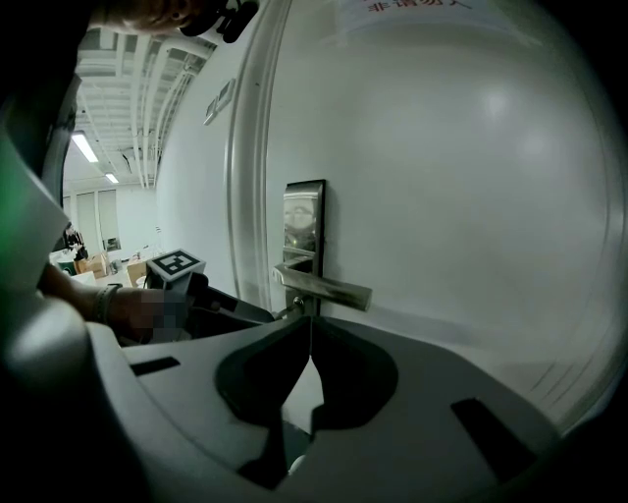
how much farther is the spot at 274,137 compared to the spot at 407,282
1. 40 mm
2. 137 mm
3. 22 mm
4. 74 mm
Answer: 4
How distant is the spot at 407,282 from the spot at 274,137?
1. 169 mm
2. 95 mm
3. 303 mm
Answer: 3
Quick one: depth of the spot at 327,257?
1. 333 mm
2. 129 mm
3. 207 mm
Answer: 3
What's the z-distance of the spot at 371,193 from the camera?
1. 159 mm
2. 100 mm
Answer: 1
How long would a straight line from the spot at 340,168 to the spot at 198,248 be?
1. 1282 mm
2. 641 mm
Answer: 2
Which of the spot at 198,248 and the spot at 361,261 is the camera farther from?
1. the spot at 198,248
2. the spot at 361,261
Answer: 1
